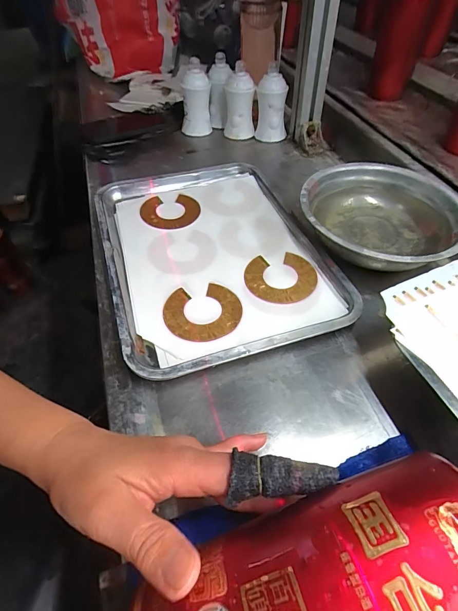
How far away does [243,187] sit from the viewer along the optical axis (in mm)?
544

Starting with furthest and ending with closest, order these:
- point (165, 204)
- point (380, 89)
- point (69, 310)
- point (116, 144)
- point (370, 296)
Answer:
point (69, 310) → point (380, 89) → point (116, 144) → point (165, 204) → point (370, 296)

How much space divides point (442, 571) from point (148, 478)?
0.137m

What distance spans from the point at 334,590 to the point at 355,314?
0.267 metres

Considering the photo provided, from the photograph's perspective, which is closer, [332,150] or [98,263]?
[98,263]

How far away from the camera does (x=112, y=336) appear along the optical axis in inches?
14.63

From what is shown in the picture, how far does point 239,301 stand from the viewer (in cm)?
39.7

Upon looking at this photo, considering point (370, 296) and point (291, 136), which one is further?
point (291, 136)

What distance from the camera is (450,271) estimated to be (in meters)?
0.346

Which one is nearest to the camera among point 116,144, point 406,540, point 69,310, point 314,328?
point 406,540

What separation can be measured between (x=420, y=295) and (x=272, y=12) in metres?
0.642

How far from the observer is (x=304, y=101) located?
0.608 meters

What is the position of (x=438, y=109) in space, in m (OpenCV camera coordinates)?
(0.428, -0.401, 0.717)

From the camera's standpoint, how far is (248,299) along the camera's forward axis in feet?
1.304

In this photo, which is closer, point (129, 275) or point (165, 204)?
point (129, 275)

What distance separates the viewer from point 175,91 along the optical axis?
765 millimetres

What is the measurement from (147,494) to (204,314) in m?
0.212

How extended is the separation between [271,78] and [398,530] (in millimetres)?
683

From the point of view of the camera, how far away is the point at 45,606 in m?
0.247

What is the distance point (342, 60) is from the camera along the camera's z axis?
3.012 feet

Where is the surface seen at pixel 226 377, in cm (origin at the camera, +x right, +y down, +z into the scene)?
(-0.3, 7.0, 34.3)

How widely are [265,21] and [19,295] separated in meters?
0.818

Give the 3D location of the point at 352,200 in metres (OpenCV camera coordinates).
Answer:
(0.177, -0.150, 0.503)
